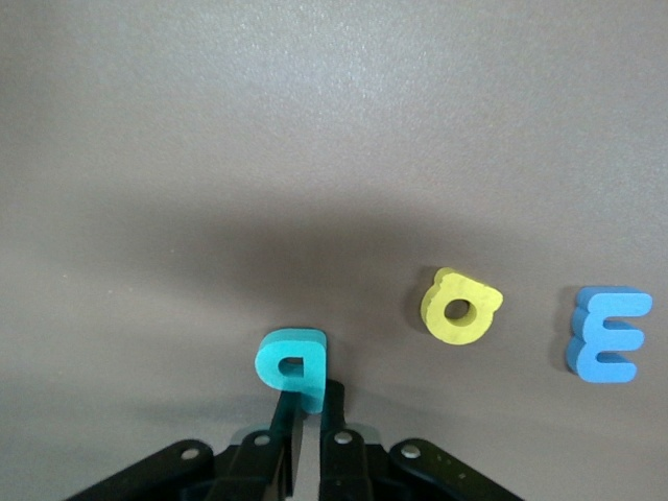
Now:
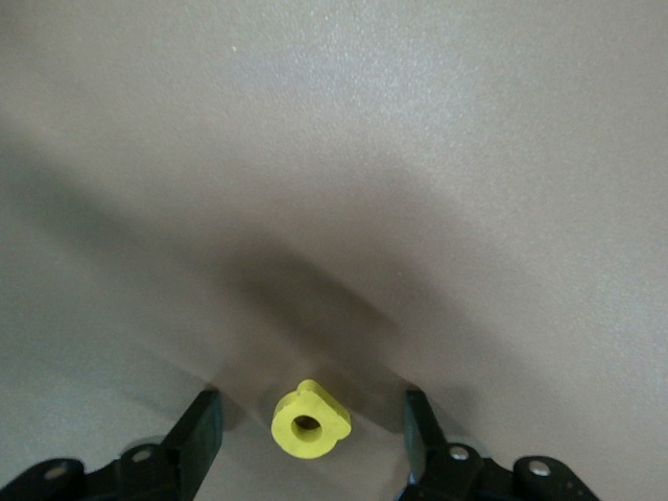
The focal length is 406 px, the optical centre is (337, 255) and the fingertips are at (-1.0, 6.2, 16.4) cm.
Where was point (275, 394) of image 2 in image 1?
[415, 294]
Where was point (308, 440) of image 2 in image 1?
[465, 324]
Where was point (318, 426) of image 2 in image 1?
[468, 308]
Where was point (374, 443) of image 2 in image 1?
[524, 307]
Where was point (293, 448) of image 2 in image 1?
[454, 337]
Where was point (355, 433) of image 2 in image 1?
[505, 302]
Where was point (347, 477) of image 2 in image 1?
[512, 351]
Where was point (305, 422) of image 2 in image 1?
[453, 311]
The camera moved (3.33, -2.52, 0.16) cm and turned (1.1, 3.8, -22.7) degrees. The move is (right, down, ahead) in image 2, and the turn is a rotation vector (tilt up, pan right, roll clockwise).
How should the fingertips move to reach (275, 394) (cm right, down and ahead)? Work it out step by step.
In image 1: (415, 294)
Lens distortion: small
Without the rotation = (415, 294) rotated by (-1.1, -3.8, 22.7) degrees = (366, 323)
Disparity in x = 366 - 275 = 91 px
Pixels from centre = 366 - 337 = 29 px
Depth = (focal length × move right - pixels from centre × move ahead) / disparity = (406 × 3.33 - 29 × 0.16) / 91 = (1351.98 - 4.64) / 91 = 1347.34 / 91 = 14.8 cm
Right of the camera = (x - centre x) × depth / focal length = (275 - 337) × 14.8 / 406 = -2.3 cm
Down from the camera = (y - centre y) × depth / focal length = (394 - 255) × 14.8 / 406 = 5.1 cm
Offset = (right, down, depth) - fingertips = (-2.3, 5.1, 14.8) - (-1.0, 6.2, 16.4) = (-1.3, -1.1, -1.6) cm
Is that point where the fingertips would close? maybe
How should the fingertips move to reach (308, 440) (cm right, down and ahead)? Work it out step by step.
In image 1: (465, 324)
Lens distortion: small
Without the rotation = (465, 324) rotated by (-1.1, -3.8, 22.7) degrees = (400, 369)
Disparity in x = 400 - 308 = 92 px
Pixels from centre = 400 - 337 = 63 px
Depth = (focal length × move right - pixels from centre × move ahead) / disparity = (406 × 3.33 - 63 × 0.16) / 92 = (1351.98 - 10.08) / 92 = 1341.9 / 92 = 14.6 cm
Right of the camera = (x - centre x) × depth / focal length = (308 - 337) × 14.6 / 406 = -1.0 cm
Down from the camera = (y - centre y) × depth / focal length = (440 - 255) × 14.6 / 406 = 6.7 cm
Offset = (right, down, depth) - fingertips = (-1.0, 6.7, 14.6) - (-1.0, 6.2, 16.4) = (0.0, 0.5, -1.8) cm
Is that point where the fingertips would close? yes
